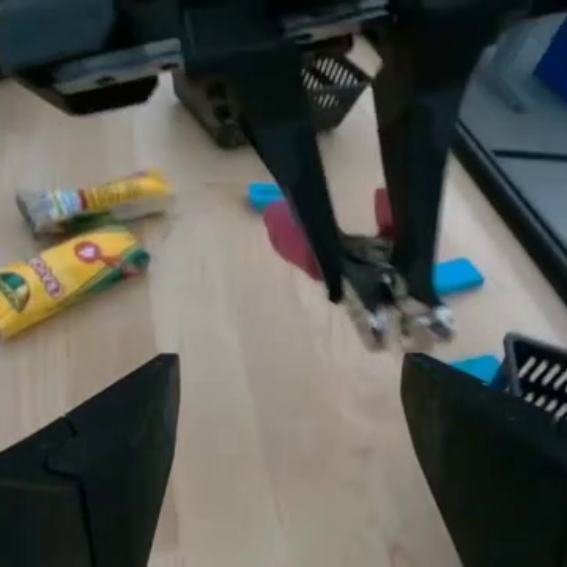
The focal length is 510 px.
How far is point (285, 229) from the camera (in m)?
0.180
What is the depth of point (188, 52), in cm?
13.1
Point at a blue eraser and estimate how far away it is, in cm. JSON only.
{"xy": [260, 189], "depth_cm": 37.8}
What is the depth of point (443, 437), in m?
0.088
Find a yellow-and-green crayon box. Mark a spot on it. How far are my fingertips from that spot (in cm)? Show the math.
Where the fingertips would meet: at (291, 374), depth ≈ 10.9 cm
Yellow-and-green crayon box: at (33, 289), depth ≈ 26.7 cm
Forward = object depth − fingertip depth = 26.7 − 10.9 = 15.8 cm
Right of the fingertips ≈ -11.9 cm
Down from the fingertips ≈ -1.8 cm
Straight-line distance = √(forward² + right² + down²) = √(15.8² + (-11.9)² + (-1.8)²) = 19.9 cm
